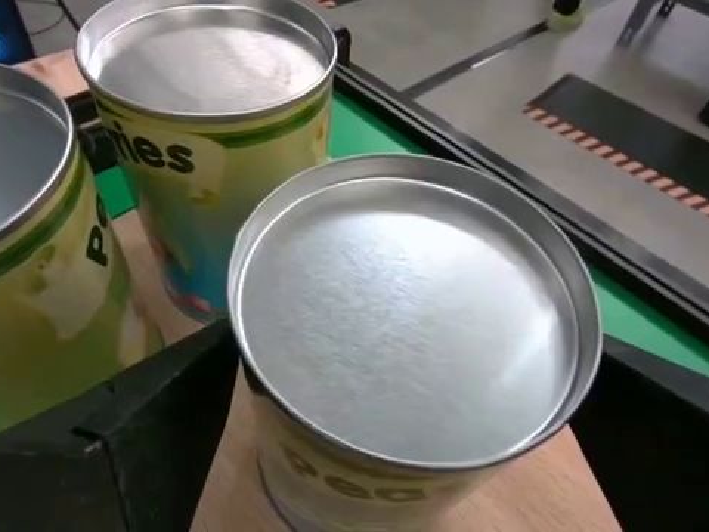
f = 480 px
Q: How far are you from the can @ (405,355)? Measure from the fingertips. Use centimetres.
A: 2.3 centimetres
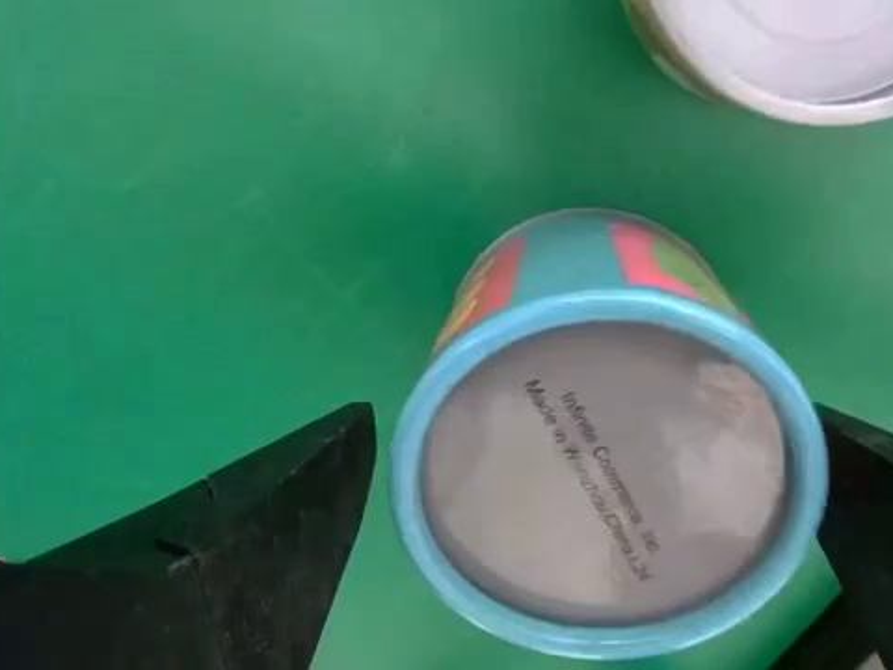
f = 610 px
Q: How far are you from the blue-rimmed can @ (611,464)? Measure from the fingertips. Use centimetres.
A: 1.6 centimetres
